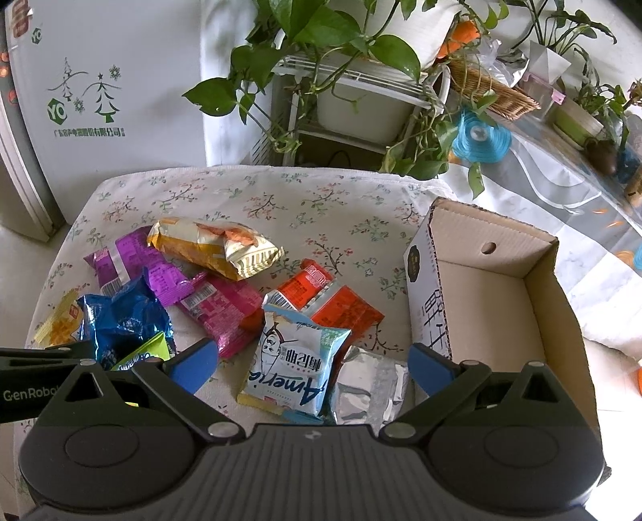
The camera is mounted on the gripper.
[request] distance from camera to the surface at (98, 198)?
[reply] 33.8cm
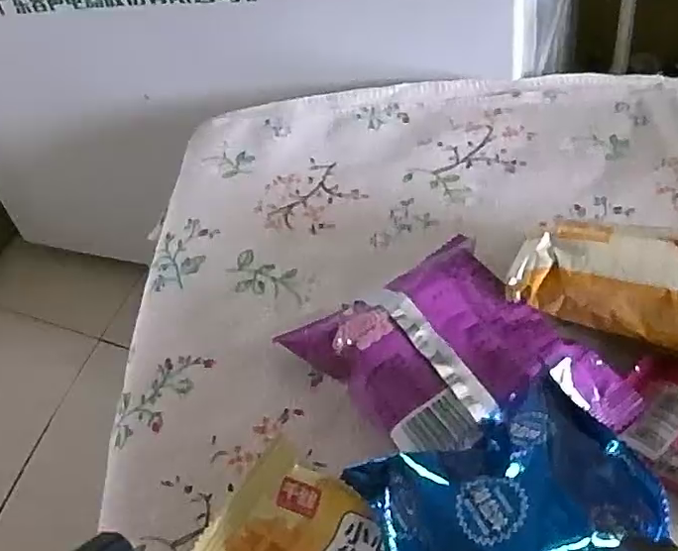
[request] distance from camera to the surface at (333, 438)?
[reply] 26.7cm
